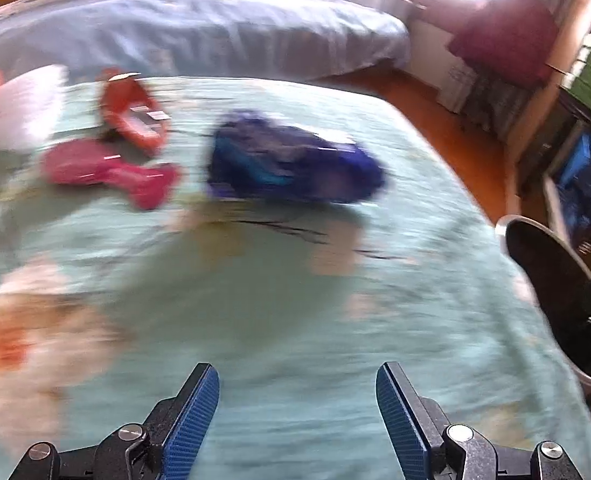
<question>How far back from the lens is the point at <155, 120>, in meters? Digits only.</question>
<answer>0.207</answer>
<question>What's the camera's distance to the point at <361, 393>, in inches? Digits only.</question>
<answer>4.9</answer>
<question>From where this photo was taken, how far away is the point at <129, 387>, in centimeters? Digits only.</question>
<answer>10.7</answer>
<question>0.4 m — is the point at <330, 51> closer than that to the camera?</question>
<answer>no</answer>
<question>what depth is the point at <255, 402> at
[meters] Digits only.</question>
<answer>0.114</answer>
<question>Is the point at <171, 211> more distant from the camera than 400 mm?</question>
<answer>no</answer>
